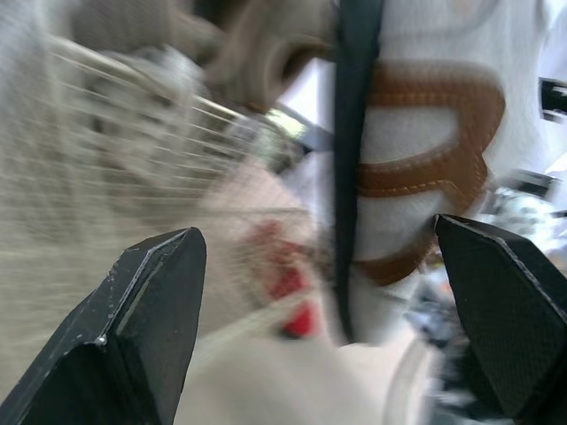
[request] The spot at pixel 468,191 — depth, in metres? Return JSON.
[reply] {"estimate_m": 0.094}
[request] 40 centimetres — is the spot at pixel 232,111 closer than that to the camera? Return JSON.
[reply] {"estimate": true}
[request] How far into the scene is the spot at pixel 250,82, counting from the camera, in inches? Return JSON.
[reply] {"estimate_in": 10.4}
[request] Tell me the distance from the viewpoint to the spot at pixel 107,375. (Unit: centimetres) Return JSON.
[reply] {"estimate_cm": 5.7}
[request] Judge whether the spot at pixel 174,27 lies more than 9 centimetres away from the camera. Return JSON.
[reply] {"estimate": true}
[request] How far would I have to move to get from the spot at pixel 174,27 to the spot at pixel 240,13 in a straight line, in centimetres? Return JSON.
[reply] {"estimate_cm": 5.2}
